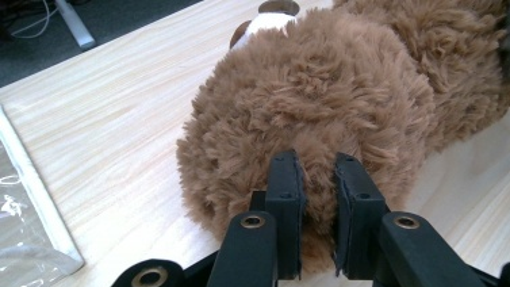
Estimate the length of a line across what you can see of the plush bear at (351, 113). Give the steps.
Real size ≈ 10.0 cm
Edges: (273, 28), (415, 181)
Size in pixels = √((415 − 273)² + (181 − 28)²) = 209 px
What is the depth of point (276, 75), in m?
0.123
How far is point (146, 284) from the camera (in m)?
0.061
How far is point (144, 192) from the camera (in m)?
0.214
